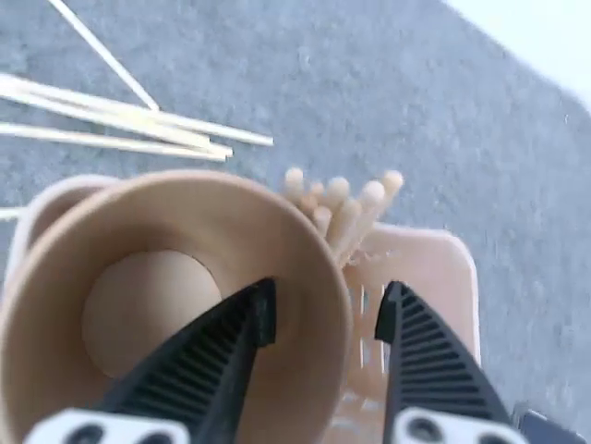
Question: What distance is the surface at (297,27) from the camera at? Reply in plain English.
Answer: Approximately 37.2 cm.

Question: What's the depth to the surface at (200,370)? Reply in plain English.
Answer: It's roughly 9.1 cm from the lens.

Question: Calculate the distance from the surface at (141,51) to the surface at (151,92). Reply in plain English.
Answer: Best guess: 3.2 cm.

